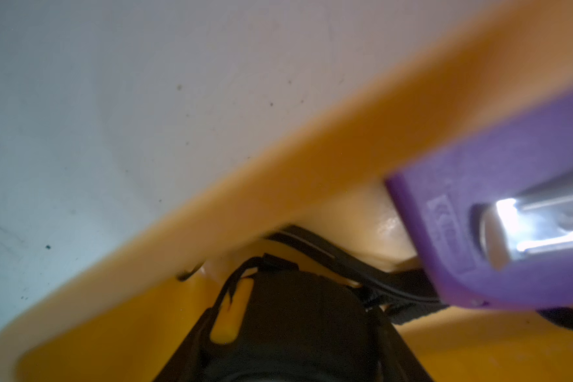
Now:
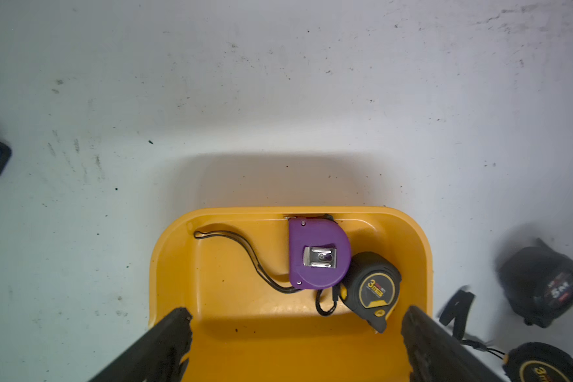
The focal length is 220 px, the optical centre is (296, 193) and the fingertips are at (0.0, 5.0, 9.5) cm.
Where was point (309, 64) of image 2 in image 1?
out of view
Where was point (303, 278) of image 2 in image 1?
[492, 294]
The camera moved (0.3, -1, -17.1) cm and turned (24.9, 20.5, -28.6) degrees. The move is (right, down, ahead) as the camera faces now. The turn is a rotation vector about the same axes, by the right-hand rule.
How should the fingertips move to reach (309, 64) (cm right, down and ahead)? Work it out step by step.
In image 1: out of view, so can't triangulate
Estimated depth ≈ 25.2 cm
Right of the camera ≈ 1.5 cm
Down from the camera ≈ -13.9 cm
Offset = (right, down, depth) − fingertips = (1.5, -13.9, 25.2) − (0.0, 5.0, 9.5) = (1.5, -18.9, 15.7) cm
Between the fingers? no
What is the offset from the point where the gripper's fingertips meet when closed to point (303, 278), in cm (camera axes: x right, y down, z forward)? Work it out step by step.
In image 1: (492, 294)
Lens distortion: small
With the camera's turn undone = (492, 294) rotated by (-24.9, -20.5, 28.6) degrees = (330, 497)
Disparity in y = 497 − 278 = 219 px
Pixels from centre = 497 − 193 = 304 px
Depth = (focal length × move down − pixels from centre × move ahead) ÷ disparity = (220 × (-1) − 304 × (-17.1)) ÷ 219 = (-220 − (-5198.4)) ÷ 219 = 4978.4 ÷ 219 = 22.7 cm
Right of the camera ≈ 0.7 cm
Down from the camera ≈ 8.2 cm
Offset = (right, down, depth) − fingertips = (0.7, 8.2, 22.7) − (0.0, 5.0, 9.5) = (0.7, 3.2, 13.2) cm
Between the fingers? no
